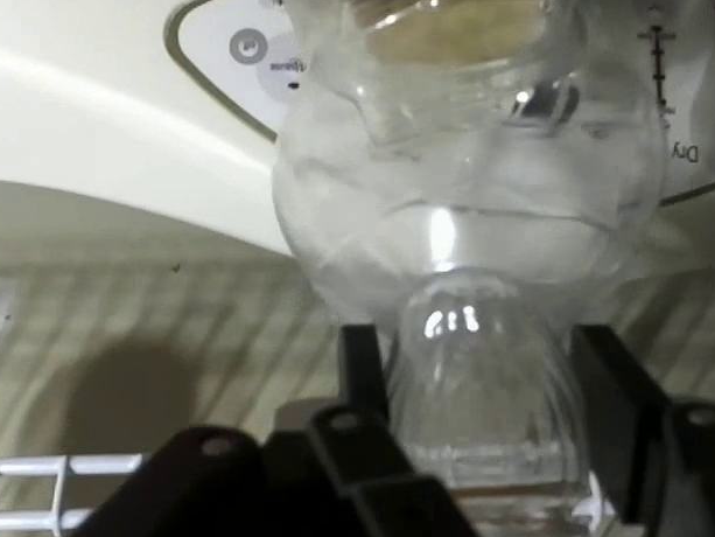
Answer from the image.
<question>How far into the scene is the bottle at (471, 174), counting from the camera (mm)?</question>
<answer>183 mm</answer>
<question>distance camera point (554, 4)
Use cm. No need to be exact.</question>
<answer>19 cm</answer>
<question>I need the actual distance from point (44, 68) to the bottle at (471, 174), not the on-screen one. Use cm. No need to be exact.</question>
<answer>29 cm</answer>
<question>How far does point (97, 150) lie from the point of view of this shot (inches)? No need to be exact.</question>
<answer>17 in</answer>
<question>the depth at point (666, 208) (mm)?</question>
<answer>423 mm</answer>
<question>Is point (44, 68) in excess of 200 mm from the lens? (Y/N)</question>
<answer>Y</answer>
